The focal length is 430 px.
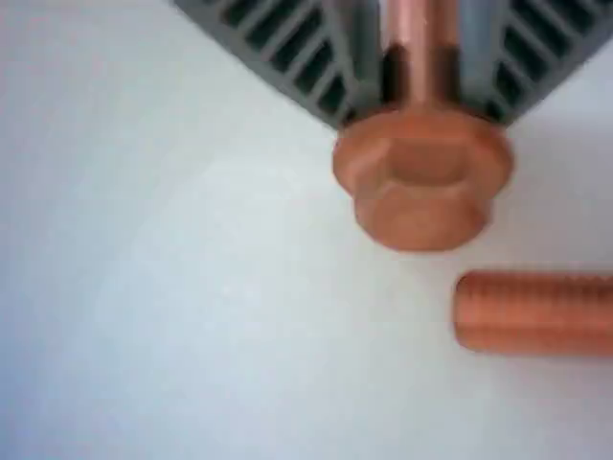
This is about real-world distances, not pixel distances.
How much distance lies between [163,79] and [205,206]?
0.115 feet

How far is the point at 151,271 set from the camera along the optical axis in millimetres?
126

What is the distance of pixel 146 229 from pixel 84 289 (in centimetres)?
2.6

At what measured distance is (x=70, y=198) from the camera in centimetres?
11.7

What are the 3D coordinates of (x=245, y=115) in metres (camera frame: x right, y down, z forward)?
(-0.016, -0.031, 0.117)

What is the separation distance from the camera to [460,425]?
0.535 ft

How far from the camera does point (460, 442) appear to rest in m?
0.17

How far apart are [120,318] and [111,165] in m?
0.05

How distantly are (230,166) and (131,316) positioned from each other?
5.4 cm

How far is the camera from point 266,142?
0.393 ft

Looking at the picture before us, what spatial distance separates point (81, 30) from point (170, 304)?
0.252ft

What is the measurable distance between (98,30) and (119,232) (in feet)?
0.17

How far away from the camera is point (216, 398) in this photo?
14.5 cm

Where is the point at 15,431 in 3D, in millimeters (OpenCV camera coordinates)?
(-91, 63, 135)

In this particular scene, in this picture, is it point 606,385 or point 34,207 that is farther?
point 606,385

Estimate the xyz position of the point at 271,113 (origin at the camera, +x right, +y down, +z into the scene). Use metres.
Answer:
(-0.009, -0.032, 0.118)

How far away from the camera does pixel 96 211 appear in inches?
4.69

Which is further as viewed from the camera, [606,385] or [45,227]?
[606,385]

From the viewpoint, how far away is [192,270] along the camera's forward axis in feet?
0.42

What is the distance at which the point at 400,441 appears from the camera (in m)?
0.16
